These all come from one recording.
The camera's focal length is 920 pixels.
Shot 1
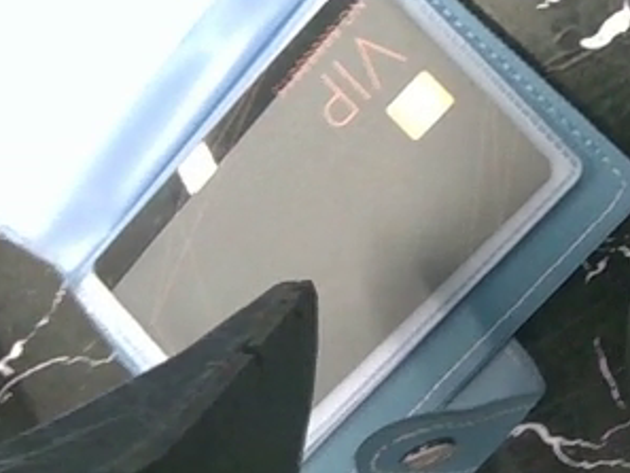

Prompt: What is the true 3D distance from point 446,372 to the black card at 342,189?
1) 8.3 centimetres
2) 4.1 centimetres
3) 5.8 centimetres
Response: 2) 4.1 centimetres

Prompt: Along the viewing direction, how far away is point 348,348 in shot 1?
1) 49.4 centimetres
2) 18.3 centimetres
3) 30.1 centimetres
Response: 2) 18.3 centimetres

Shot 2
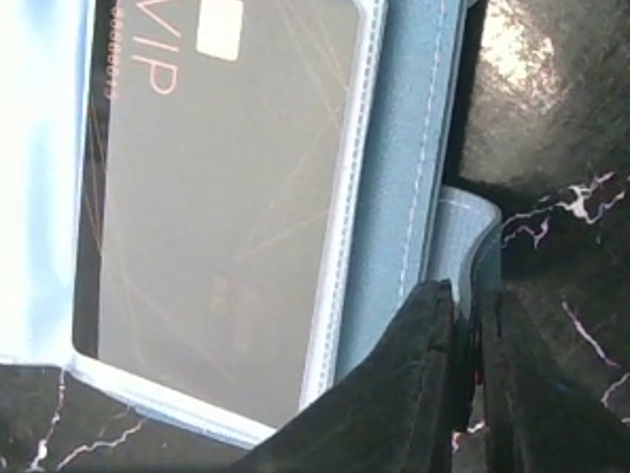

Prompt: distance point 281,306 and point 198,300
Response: 1.8 centimetres

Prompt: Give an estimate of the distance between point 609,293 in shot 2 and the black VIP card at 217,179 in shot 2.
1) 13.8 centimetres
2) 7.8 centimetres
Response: 2) 7.8 centimetres

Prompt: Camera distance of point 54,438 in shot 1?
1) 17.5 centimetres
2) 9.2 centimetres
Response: 2) 9.2 centimetres

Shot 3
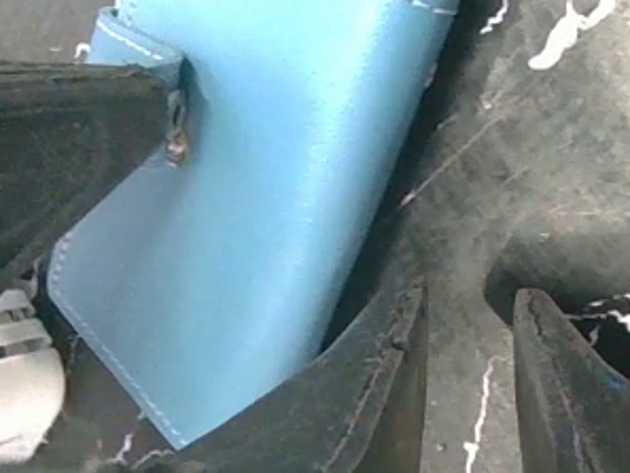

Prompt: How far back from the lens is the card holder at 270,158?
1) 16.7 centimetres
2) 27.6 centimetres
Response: 1) 16.7 centimetres

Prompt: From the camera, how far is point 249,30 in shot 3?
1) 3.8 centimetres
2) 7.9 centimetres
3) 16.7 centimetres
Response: 3) 16.7 centimetres

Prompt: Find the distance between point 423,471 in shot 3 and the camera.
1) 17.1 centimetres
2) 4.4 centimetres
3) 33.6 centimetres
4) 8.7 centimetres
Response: 1) 17.1 centimetres

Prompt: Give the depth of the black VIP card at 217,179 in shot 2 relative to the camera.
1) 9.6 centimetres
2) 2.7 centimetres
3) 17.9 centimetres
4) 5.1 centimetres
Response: 3) 17.9 centimetres

